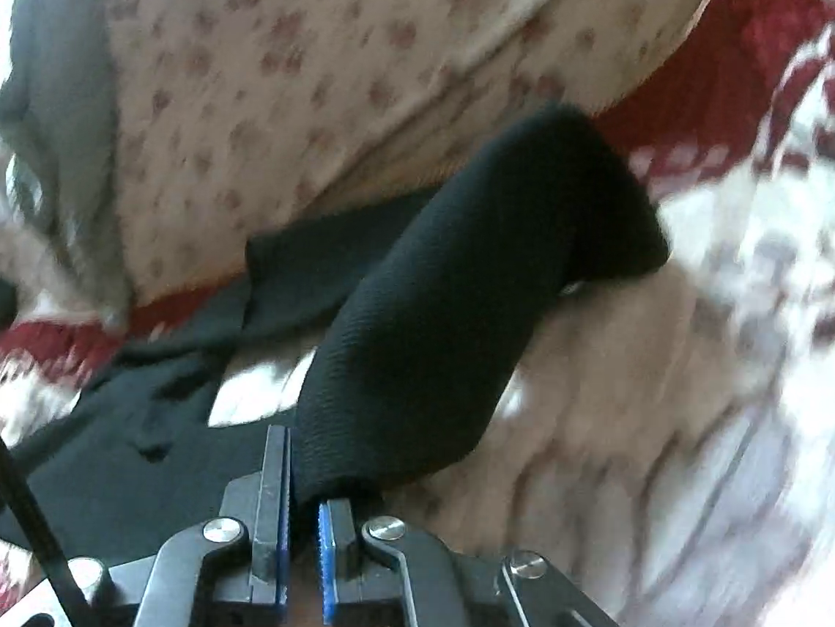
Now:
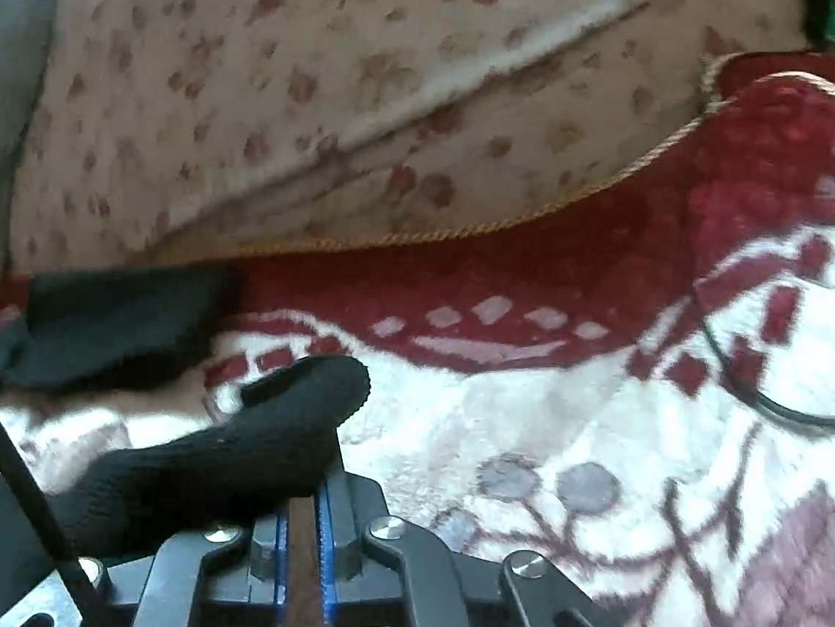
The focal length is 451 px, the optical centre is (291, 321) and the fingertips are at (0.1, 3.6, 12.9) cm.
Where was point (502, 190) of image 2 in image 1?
[601, 72]
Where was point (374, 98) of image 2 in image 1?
[471, 25]
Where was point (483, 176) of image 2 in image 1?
[583, 65]
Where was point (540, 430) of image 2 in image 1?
[723, 229]
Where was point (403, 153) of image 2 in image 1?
[513, 63]
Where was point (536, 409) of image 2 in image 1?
[712, 216]
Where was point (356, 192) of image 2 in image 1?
[485, 106]
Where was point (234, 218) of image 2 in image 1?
[377, 164]
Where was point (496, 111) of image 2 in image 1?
[572, 9]
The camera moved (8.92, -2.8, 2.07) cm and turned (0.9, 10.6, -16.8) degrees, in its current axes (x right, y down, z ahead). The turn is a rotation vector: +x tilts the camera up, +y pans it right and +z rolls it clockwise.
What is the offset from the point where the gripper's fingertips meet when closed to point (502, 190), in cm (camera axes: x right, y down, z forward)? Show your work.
Match in image 1: (601, 72)
Lens distortion: too large to triangulate
Estimated depth ≈ 26.4 cm
Right of the camera ≈ 13.9 cm
Down from the camera ≈ -8.7 cm
From the fingertips = (right, down, depth) - fingertips = (13.9, -8.7, 26.4) - (0.1, 3.6, 12.9) = (13.8, -12.3, 13.5) cm
Between the fingers? no
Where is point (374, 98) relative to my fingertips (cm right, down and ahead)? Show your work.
Match in image 1: (471, 25)
Lens distortion: too large to triangulate
Estimated depth ≈ 28.1 cm
Right of the camera ≈ 5.8 cm
Down from the camera ≈ -15.5 cm
From the fingertips = (right, down, depth) - fingertips = (5.8, -15.5, 28.1) - (0.1, 3.6, 12.9) = (5.7, -19.1, 15.2) cm
Between the fingers? no
